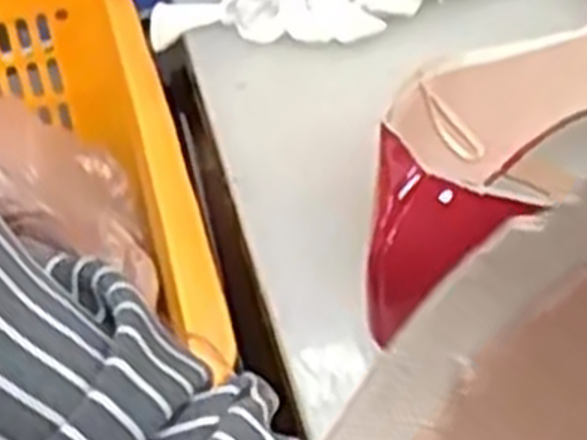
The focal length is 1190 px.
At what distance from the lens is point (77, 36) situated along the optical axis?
1.044 m

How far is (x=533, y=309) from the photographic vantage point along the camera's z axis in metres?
0.099

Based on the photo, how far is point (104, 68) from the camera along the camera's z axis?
3.404 ft

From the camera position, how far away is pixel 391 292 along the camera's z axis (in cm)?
44.3

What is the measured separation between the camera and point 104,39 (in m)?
1.040

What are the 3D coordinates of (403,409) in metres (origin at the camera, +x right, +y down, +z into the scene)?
(0.010, 0.017, 0.111)

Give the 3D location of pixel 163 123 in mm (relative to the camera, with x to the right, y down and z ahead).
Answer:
(-77, -58, 713)

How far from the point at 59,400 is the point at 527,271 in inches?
8.23

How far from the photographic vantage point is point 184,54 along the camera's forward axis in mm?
778

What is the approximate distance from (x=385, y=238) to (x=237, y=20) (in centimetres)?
34.2

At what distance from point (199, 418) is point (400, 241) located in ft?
0.477

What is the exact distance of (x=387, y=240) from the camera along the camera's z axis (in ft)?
1.440

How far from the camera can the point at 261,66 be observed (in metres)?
0.707

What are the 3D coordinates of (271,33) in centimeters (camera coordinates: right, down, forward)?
(-1.4, -11.6, 73.4)

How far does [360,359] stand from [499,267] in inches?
17.08

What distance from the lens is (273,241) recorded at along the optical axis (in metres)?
0.565
